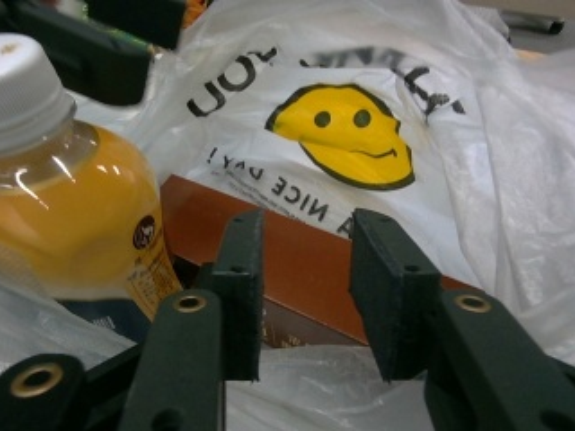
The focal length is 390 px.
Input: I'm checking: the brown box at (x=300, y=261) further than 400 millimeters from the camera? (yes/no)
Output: No
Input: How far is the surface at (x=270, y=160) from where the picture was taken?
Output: About 303 millimeters
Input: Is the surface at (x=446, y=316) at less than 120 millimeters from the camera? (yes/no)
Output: Yes
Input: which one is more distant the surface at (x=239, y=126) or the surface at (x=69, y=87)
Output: The surface at (x=239, y=126)
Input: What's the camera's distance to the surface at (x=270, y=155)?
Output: About 302 millimeters
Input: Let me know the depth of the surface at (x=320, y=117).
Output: About 267 millimeters
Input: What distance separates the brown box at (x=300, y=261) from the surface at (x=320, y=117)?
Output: About 124 millimeters
